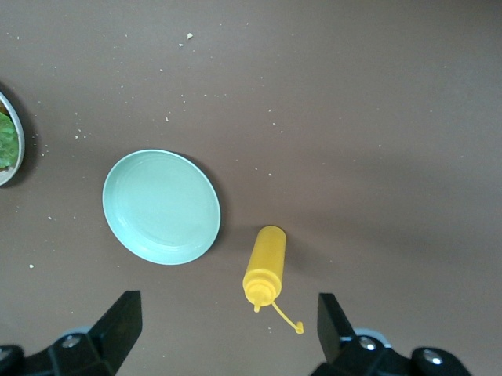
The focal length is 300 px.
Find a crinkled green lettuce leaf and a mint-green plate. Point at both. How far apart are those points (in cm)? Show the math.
Crinkled green lettuce leaf: at (9, 145), depth ≈ 49.2 cm
Mint-green plate: at (161, 207), depth ≈ 50.6 cm
Gap across the image ≈ 26.5 cm
Depth gap = 50.6 - 49.2 = 1.4 cm
Distance = √(gap across the image² + depth gap²) = √(26.5² + 1.4²) = 26.5 cm
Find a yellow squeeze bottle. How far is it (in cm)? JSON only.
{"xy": [262, 282], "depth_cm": 34.8}
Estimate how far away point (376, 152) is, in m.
0.427
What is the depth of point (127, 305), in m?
0.133
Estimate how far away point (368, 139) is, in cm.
42.3
